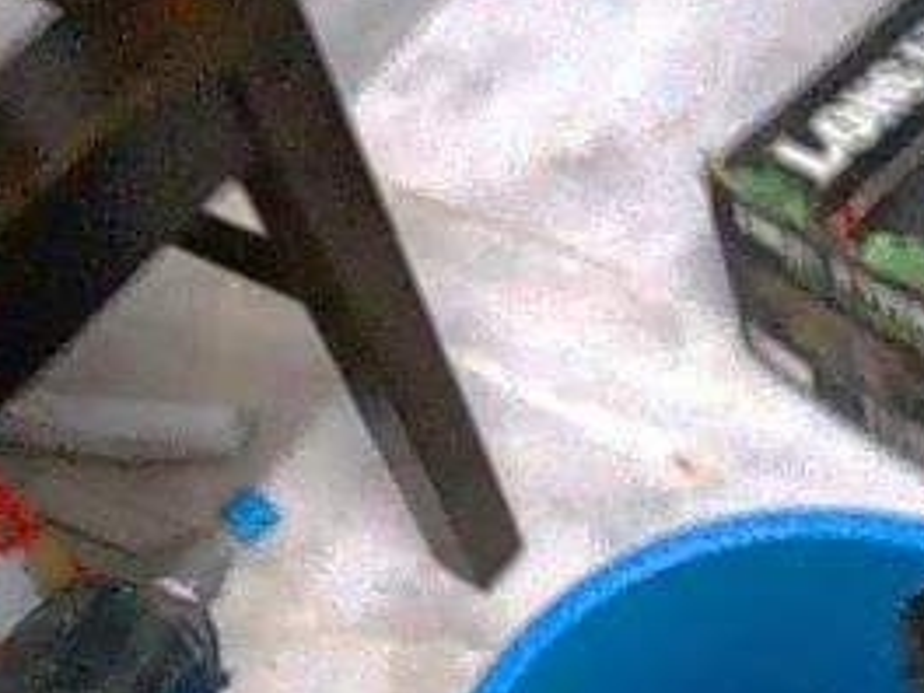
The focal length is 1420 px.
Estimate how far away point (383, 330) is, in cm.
64.9
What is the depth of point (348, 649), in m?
0.83
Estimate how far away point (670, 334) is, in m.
0.88
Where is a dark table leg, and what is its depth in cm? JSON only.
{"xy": [313, 187], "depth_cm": 56.9}
